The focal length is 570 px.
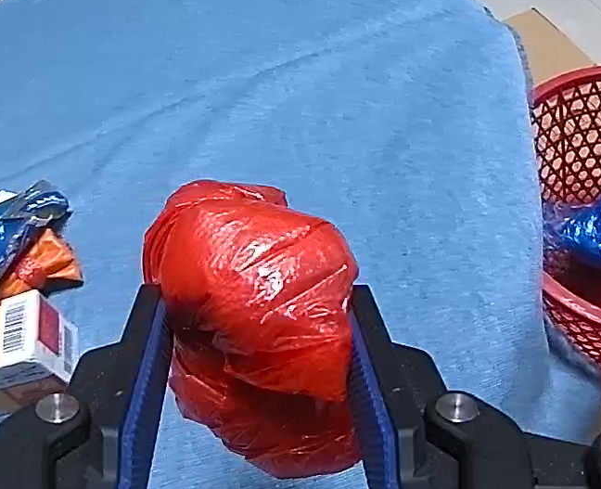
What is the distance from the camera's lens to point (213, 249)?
4.40 inches

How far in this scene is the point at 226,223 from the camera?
11.6cm

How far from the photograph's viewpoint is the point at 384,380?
0.089 metres

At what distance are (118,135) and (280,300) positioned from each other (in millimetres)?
368

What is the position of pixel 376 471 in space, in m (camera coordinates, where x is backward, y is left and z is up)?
(-0.081, -0.012, -0.034)

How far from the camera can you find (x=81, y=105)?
475mm

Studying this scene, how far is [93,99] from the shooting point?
18.79 inches

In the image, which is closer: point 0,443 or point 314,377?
point 0,443

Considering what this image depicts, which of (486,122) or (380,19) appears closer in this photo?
(486,122)

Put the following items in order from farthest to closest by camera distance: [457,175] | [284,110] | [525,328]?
[284,110], [457,175], [525,328]

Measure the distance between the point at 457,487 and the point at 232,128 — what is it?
35.8 centimetres

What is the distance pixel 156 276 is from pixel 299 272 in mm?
33

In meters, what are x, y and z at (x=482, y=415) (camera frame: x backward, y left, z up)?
(-0.079, -0.027, -0.026)

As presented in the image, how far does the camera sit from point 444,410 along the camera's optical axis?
80 millimetres

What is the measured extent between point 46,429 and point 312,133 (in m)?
0.325

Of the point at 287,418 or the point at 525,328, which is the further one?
the point at 525,328

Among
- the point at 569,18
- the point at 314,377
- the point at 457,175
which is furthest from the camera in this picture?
the point at 569,18

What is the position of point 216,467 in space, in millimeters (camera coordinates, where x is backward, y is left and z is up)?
(-263, 38, -110)

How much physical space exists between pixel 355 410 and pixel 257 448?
31mm

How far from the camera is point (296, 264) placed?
112 millimetres

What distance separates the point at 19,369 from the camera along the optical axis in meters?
0.276

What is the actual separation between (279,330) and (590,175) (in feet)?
1.503

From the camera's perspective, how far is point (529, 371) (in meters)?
0.268
